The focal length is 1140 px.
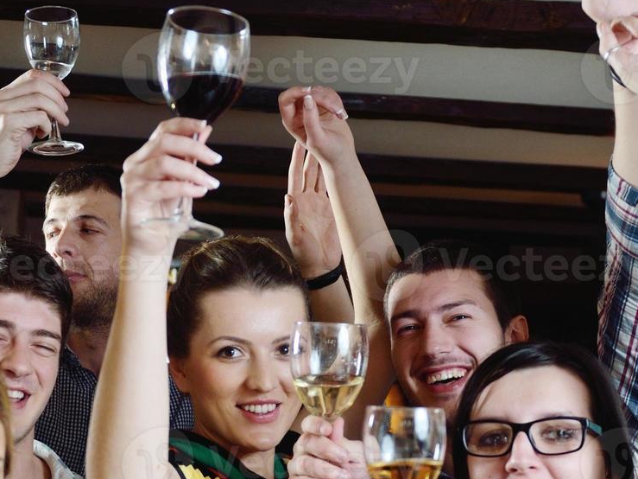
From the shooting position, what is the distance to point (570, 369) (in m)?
1.50

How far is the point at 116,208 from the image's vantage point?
2669 mm

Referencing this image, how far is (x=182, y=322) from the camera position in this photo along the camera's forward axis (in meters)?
1.71

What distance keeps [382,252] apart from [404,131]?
12.0ft

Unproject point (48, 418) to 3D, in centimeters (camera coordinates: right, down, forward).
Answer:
(-56, 37, 230)

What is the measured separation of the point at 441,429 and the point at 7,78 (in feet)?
13.7

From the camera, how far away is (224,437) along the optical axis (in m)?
1.65

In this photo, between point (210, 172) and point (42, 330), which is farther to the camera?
point (210, 172)

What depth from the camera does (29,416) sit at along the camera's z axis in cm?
155

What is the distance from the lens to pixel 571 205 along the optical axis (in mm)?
7340

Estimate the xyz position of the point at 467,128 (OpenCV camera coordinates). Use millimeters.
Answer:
(737, -552, 5804)

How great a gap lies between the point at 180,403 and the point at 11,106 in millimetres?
807

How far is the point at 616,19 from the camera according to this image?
161cm

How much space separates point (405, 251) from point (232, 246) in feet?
17.2

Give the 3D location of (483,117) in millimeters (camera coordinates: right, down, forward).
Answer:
(736, -550, 5254)

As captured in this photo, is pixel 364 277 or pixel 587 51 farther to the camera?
pixel 587 51

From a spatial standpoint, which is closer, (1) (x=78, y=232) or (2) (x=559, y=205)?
(1) (x=78, y=232)

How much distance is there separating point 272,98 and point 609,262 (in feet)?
11.1

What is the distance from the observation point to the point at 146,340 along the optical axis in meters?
1.17

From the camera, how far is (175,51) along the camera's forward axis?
3.95ft

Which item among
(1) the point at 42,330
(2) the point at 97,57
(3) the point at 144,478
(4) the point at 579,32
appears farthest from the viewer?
(2) the point at 97,57

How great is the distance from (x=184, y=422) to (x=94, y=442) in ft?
3.76

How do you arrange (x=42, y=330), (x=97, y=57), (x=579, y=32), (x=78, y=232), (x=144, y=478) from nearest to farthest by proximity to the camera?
(x=144, y=478) → (x=42, y=330) → (x=78, y=232) → (x=579, y=32) → (x=97, y=57)
